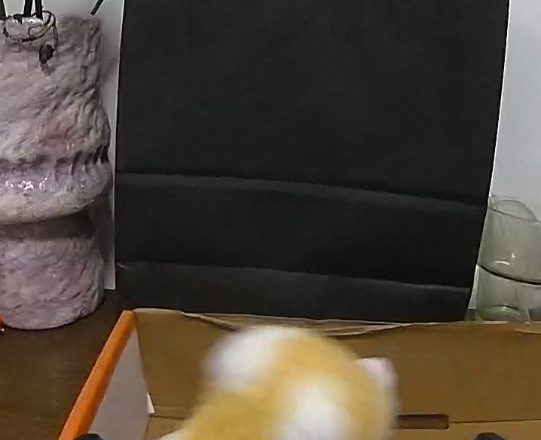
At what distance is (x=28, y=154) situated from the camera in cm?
36.8

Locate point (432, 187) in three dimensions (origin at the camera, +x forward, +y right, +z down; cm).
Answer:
(36.6, 10.8, -2.3)

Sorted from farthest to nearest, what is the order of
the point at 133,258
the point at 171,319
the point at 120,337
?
the point at 133,258
the point at 171,319
the point at 120,337

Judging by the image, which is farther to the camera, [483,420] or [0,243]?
[0,243]

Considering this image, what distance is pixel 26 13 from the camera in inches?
13.81

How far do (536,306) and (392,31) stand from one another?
0.262 m

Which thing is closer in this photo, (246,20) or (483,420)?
(483,420)

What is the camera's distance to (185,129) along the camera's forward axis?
37.1 cm

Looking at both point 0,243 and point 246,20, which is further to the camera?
point 0,243

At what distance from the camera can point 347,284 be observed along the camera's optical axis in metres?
0.390

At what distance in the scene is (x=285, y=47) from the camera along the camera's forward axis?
1.169 feet

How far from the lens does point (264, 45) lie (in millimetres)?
357

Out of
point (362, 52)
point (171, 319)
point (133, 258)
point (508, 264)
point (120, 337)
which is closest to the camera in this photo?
point (120, 337)

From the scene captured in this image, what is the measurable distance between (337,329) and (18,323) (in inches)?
10.48

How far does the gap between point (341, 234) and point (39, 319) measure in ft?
0.802

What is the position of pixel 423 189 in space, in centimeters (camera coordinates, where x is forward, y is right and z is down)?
(36.7, 10.2, -2.2)

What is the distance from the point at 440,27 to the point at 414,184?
0.351 ft

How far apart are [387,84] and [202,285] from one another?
187mm

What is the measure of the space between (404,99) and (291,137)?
79 millimetres

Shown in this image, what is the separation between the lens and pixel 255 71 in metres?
0.361

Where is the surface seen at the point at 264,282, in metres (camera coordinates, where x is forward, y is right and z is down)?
(0.394, -0.005, 0.044)

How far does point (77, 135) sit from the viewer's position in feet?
1.289

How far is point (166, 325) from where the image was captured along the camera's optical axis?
0.302 meters
